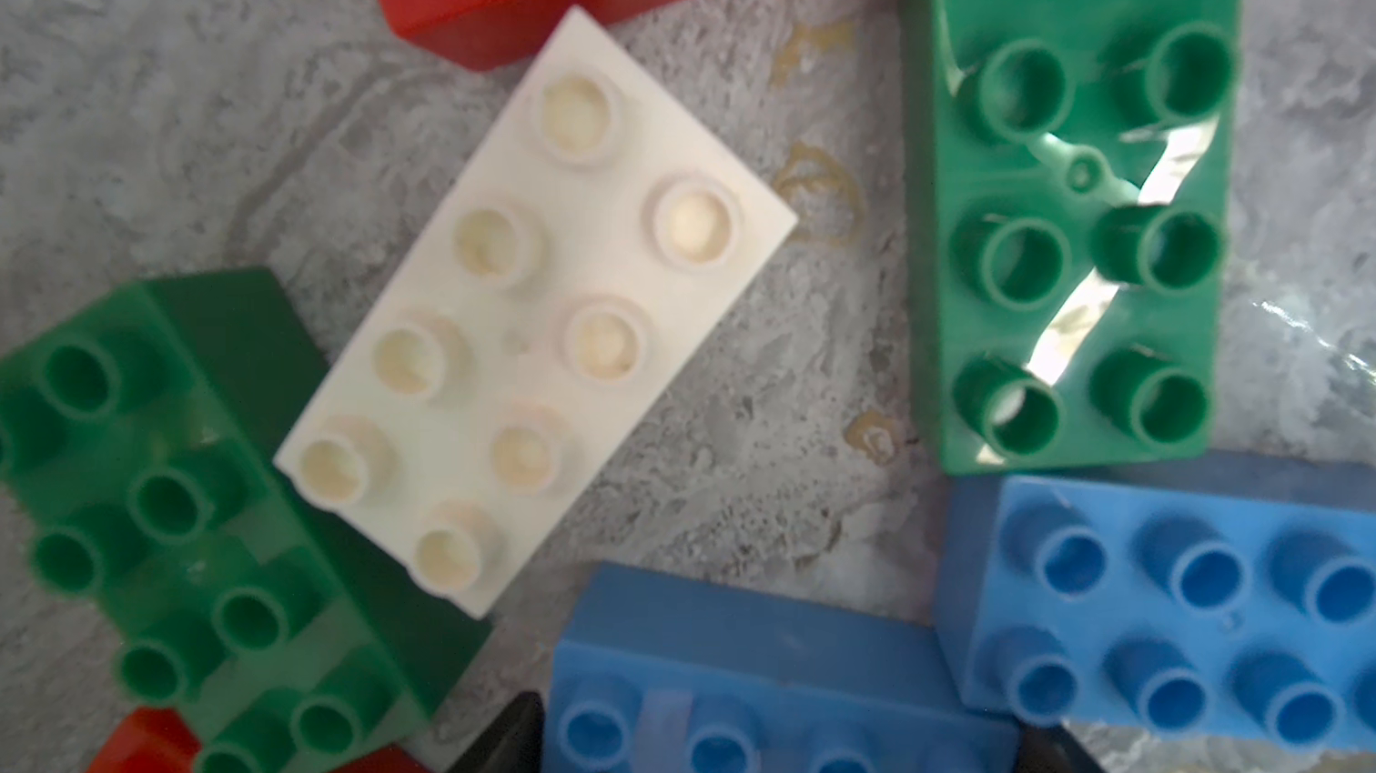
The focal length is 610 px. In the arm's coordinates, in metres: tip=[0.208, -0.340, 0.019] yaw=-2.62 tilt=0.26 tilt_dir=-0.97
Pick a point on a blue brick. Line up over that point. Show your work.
Blue brick: pixel (736, 655)
Spot straight below the gripper: (773, 714)
Gap right in the image ≈ -0.005 m
Gap up in the image ≈ 0.017 m
Image right, in the arm's axes = (cos(yaw), sin(yaw)) = (cos(-2.62), sin(-2.62)) = (-0.867, -0.498)
Image up, in the arm's axes = (-sin(yaw), cos(yaw)) = (0.498, -0.867)
Move = gap right × image right + gap up × image up = -0.005 × (-0.867, -0.498) + 0.017 × (0.498, -0.867) = (0.013, -0.012) m
Target = tip + move = (0.208, -0.340) + (0.013, -0.012) = (0.221, -0.352) m
Distance to move = √(0.013² + (-0.012)²) = 0.018 m
Lined up before the move (within 0.02 m)? 0.018 < 0.02, so yes
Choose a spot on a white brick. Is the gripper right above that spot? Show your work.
White brick: pixel (528, 304)
Spot straight below the gripper: (773, 714)
Gap right in the image ≈ -0.028 m
Gap up in the image ≈ 0.062 m
Image right, in the arm's axes = (cos(yaw), sin(yaw)) = (cos(-2.62), sin(-2.62)) = (-0.867, -0.498)
Image up, in the arm's axes = (-sin(yaw), cos(yaw)) = (0.498, -0.867)
Move = gap right × image right + gap up × image up = -0.028 × (-0.867, -0.498) + 0.062 × (0.498, -0.867) = (0.055, -0.040) m
Target = tip + move = (0.208, -0.340) + (0.055, -0.040) = (0.263, -0.380) m
Distance to move = √(0.055² + (-0.040)²) = 0.068 m
Lined up (within 0.02 m)? 0.068 ≥ 0.02, so no
